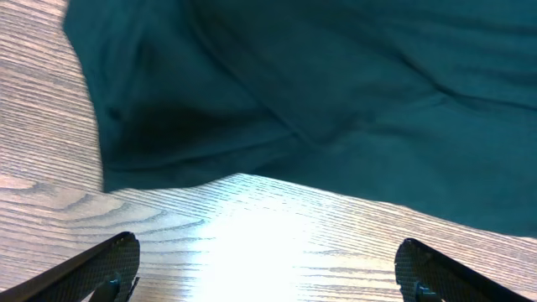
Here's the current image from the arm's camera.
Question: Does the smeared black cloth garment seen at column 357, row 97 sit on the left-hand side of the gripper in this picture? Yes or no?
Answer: No

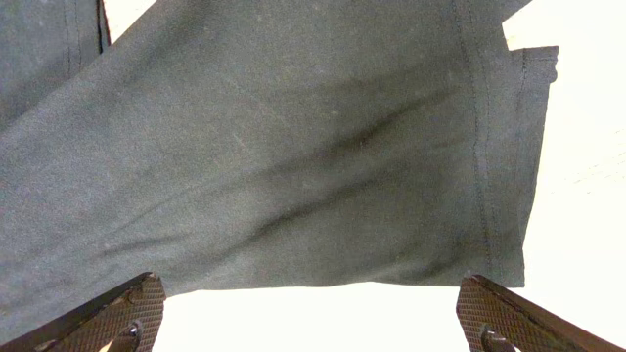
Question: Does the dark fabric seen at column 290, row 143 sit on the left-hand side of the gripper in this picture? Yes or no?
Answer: Yes

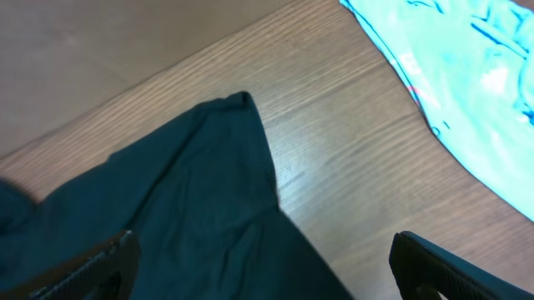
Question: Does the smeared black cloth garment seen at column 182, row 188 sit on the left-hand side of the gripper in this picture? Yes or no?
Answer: Yes

